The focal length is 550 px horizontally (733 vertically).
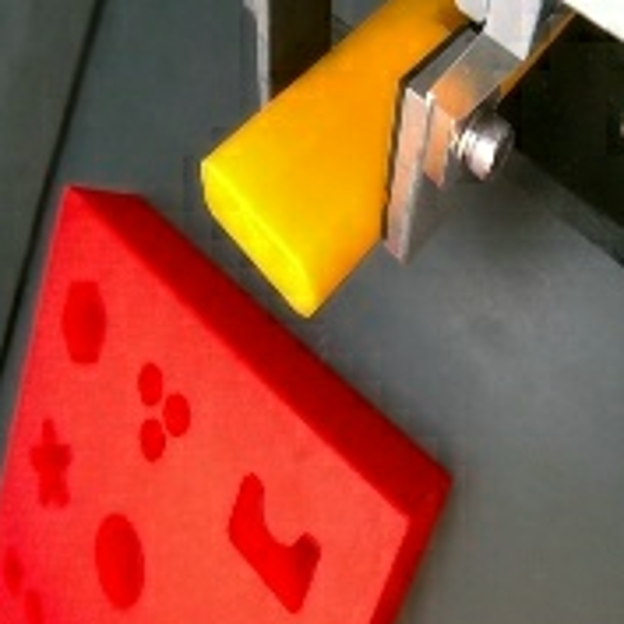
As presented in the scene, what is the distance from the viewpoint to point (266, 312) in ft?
0.956

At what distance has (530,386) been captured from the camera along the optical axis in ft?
0.734

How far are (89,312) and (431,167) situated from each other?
0.255 metres

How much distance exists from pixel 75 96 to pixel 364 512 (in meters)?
0.299

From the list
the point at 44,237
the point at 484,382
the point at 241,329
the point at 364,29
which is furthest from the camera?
the point at 44,237

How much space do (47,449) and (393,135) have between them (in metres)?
0.287

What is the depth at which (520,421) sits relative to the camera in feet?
0.743

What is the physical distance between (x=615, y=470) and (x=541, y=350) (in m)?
0.042

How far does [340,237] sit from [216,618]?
173 millimetres

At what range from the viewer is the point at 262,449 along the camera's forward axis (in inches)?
9.26

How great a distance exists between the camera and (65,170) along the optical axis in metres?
0.384

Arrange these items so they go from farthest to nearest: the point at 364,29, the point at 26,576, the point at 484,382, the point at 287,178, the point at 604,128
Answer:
1. the point at 26,576
2. the point at 484,382
3. the point at 604,128
4. the point at 364,29
5. the point at 287,178

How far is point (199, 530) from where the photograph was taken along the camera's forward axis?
257 millimetres

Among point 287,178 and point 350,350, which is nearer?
point 287,178

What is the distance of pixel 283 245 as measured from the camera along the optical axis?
13.2cm

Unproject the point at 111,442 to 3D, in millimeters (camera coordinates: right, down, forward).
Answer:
(-104, 50, 289)

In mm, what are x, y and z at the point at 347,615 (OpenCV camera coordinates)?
(14, 87, 216)

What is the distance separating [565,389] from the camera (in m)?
0.216

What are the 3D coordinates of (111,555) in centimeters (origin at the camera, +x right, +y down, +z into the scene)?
(-10.9, 9.9, 30.6)

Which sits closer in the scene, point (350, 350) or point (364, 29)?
point (364, 29)

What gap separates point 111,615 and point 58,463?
8.0 centimetres

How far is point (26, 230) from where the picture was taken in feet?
1.306

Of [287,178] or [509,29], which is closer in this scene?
[509,29]
